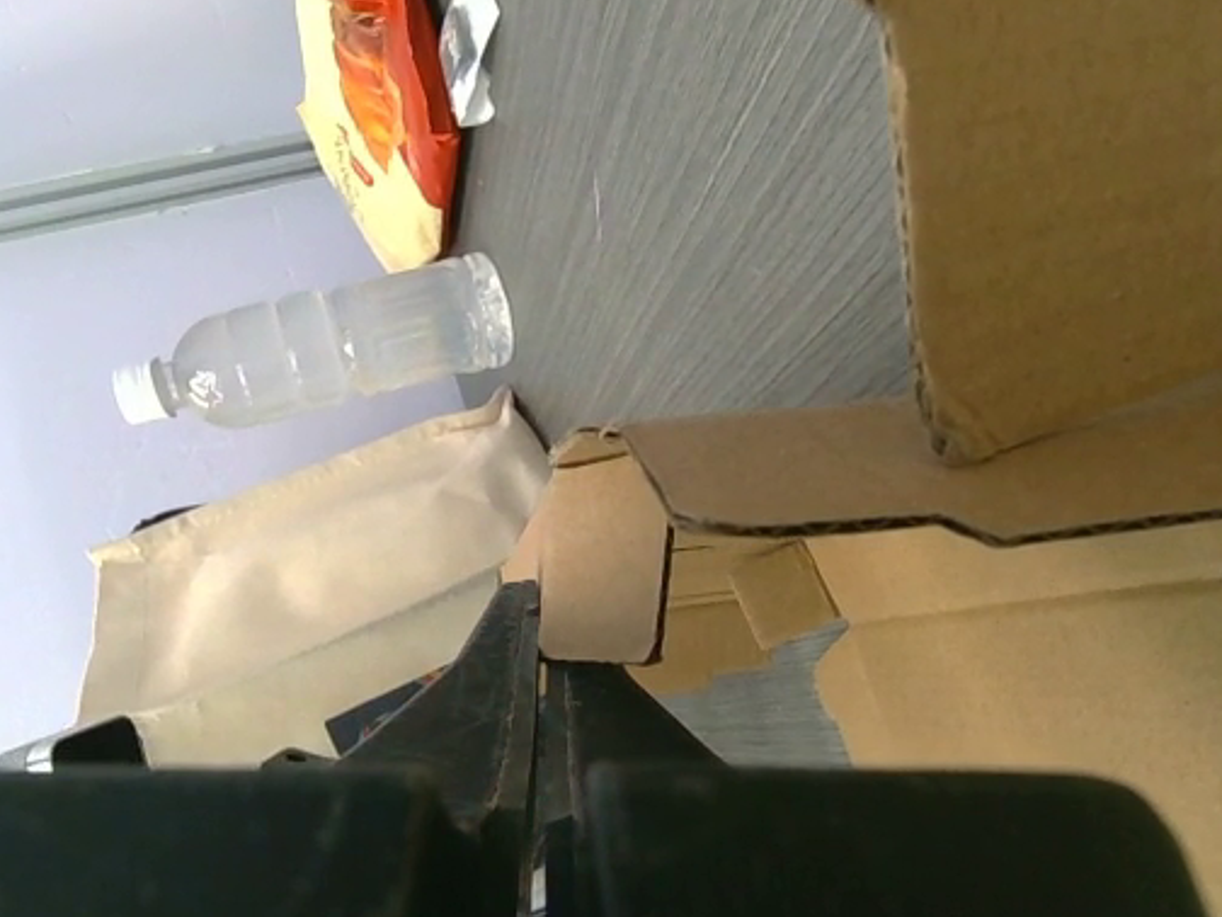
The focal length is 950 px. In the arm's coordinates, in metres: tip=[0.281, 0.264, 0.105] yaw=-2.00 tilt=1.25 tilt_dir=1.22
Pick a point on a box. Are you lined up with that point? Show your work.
Box: pixel (1038, 612)
Spot straight below the gripper: (1018, 483)
Gap right in the image ≈ 0.017 m
Gap up in the image ≈ -0.016 m
Image right, in the arm's axes = (cos(yaw), sin(yaw)) = (cos(-2.00), sin(-2.00)) = (-0.416, -0.909)
Image up, in the arm's axes = (-sin(yaw), cos(yaw)) = (0.909, -0.416)
Move = gap right × image right + gap up × image up = 0.017 × (-0.416, -0.909) + (-0.016) × (0.909, -0.416) = (-0.022, -0.009) m
Goal = tip + move = (0.281, 0.264) + (-0.022, -0.009) = (0.259, 0.255) m
Distance to move = √((-0.022)² + (-0.009)²) = 0.024 m
Lined up (within 0.02 m)? 0.024 ≥ 0.02, so no
